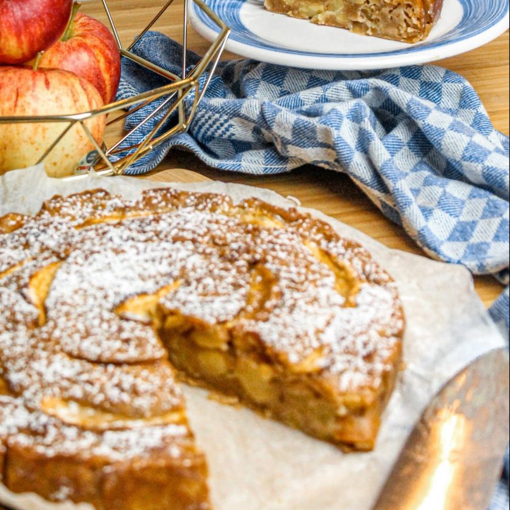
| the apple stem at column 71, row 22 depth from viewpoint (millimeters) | 634 |
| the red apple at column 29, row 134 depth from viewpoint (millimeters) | 584 |
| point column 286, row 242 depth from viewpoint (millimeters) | 546 |
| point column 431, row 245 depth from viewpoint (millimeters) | 570 |
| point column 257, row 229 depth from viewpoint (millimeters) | 558 |
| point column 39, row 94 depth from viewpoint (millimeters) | 584 |
